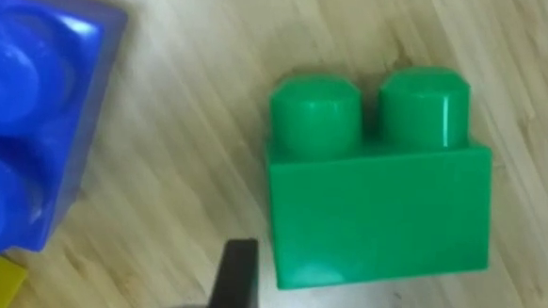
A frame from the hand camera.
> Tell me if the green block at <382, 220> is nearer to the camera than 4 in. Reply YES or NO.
NO
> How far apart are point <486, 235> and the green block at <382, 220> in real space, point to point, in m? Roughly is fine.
0.03 m
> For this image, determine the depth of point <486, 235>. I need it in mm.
192 mm
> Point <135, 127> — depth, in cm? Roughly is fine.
21 cm
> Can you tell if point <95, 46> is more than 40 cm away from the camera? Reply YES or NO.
NO
